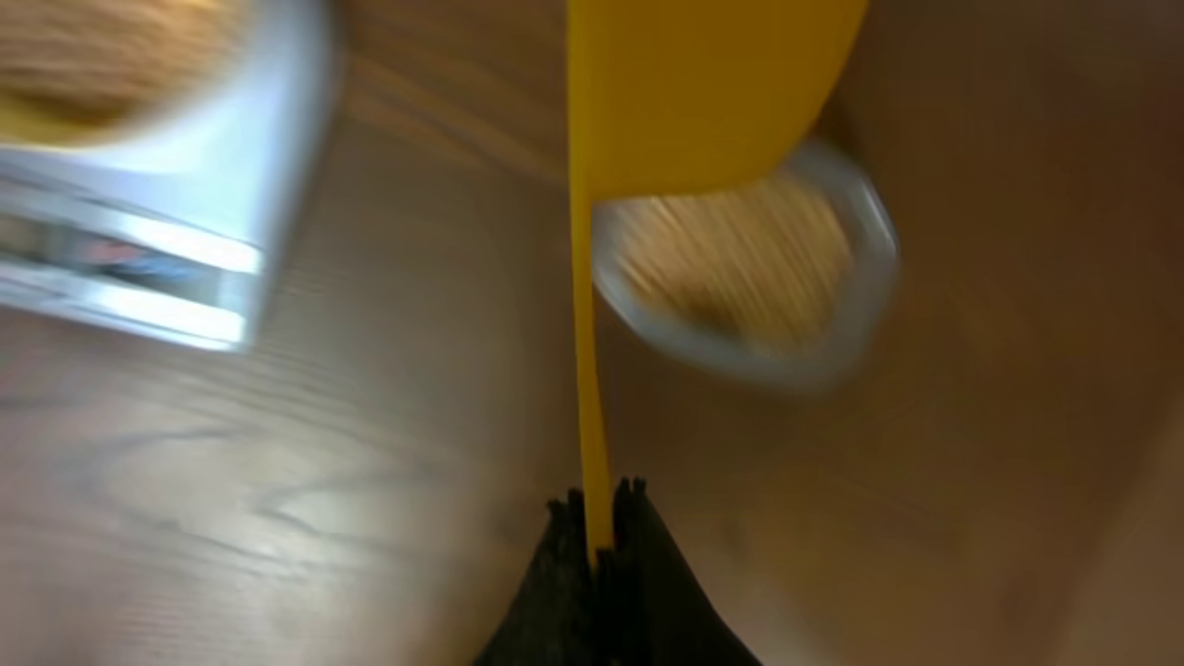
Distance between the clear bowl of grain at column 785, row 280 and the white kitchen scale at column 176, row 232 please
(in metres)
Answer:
Approx. 0.319 metres.
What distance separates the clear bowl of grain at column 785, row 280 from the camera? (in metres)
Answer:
Approx. 0.346 metres.
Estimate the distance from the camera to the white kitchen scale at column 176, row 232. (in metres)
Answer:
Approx. 0.287 metres.
